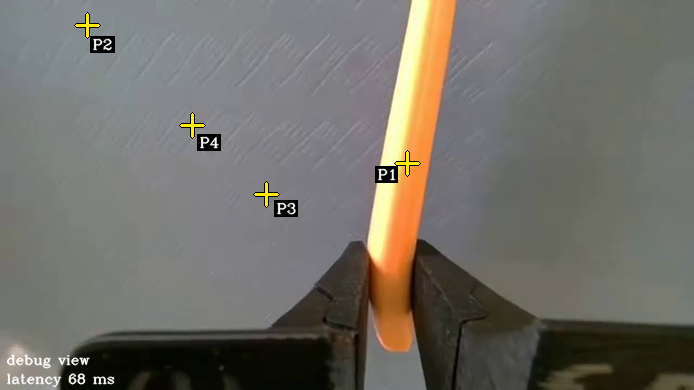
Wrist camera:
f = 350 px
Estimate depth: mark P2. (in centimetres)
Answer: 10.9
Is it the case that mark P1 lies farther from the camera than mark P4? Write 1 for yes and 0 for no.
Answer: 0
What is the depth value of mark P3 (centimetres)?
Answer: 12.3
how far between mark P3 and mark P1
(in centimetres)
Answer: 5.6
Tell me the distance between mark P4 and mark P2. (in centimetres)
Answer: 4.3
